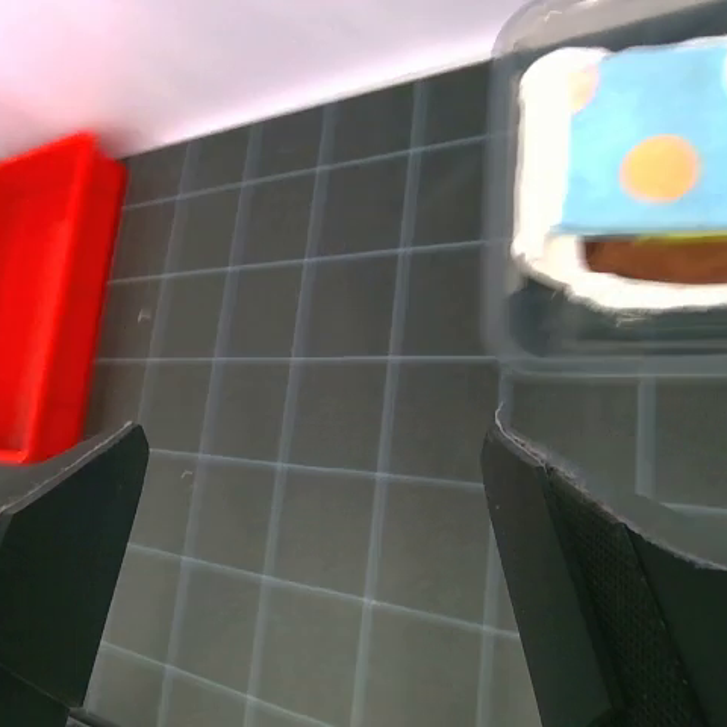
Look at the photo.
How deep is the blue towel at (x=688, y=137) relative to the fingertips, in the gripper's pointing direction, in m?
~0.282 metres
Could you tell me how far to the left or right the blue towel at (x=688, y=137) is from the fingers, in m?
0.244 metres to the right
